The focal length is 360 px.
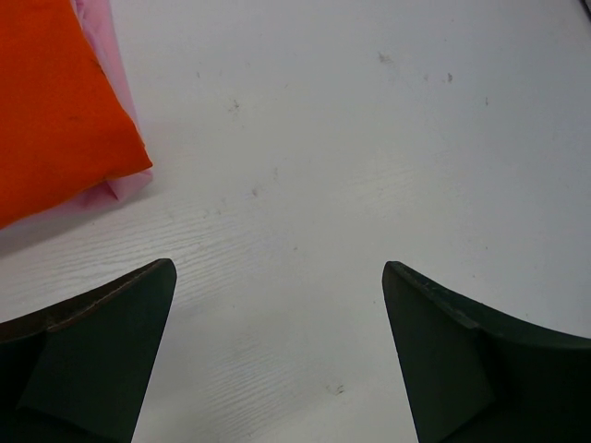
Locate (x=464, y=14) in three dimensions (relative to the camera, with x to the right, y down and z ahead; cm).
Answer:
(23.2, -28.5, 47.7)

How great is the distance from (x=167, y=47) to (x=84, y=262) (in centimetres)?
20.4

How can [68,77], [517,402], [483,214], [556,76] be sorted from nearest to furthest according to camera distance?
[517,402]
[68,77]
[483,214]
[556,76]

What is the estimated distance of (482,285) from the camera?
1.285 feet

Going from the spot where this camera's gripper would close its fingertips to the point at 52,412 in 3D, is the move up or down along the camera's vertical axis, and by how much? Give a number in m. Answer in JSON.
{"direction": "down", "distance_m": 0.021}

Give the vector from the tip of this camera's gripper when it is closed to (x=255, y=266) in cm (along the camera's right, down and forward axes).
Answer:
(-2.6, 1.7, 16.4)

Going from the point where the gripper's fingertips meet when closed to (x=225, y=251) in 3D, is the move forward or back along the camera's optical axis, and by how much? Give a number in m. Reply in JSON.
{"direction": "forward", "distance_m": 0.158}

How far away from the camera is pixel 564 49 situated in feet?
1.760

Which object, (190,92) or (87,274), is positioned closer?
(87,274)

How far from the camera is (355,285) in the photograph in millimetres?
341

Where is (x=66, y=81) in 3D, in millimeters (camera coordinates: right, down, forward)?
(-136, -88, 214)

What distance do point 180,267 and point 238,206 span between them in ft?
0.236

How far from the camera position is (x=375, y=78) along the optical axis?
1.313 ft

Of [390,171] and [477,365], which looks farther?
[390,171]

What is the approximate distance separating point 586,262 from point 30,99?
59.8cm

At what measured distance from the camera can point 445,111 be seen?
42.7 cm

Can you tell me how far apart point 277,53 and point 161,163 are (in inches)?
6.56

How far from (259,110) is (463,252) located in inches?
10.36

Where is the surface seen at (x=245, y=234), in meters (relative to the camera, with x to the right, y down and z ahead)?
(-0.040, 0.006, 0.316)

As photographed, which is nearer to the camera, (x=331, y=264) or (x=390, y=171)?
(x=331, y=264)

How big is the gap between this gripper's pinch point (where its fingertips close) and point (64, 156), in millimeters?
155

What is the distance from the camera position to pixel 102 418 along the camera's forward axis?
94mm

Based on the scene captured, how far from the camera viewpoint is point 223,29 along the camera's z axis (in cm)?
35.1

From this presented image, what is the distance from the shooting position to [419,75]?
0.425 m

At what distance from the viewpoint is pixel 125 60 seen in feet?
1.026

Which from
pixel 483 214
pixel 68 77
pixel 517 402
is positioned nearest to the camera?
pixel 517 402

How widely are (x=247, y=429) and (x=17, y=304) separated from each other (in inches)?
7.66
